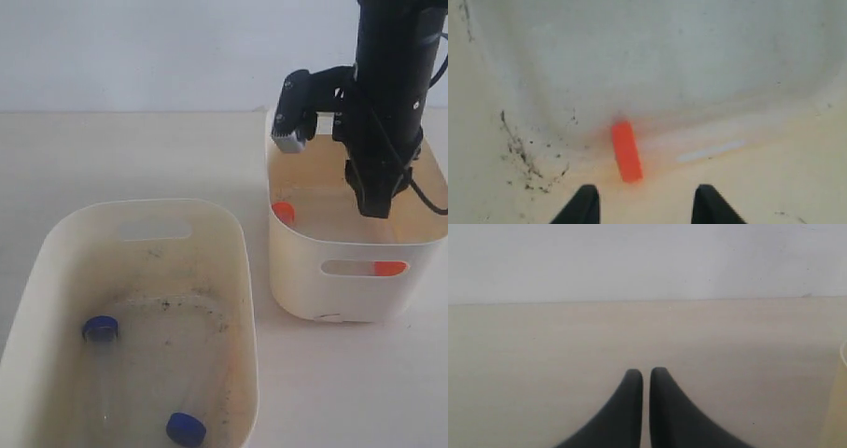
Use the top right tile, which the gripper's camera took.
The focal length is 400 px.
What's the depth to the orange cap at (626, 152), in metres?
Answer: 0.24
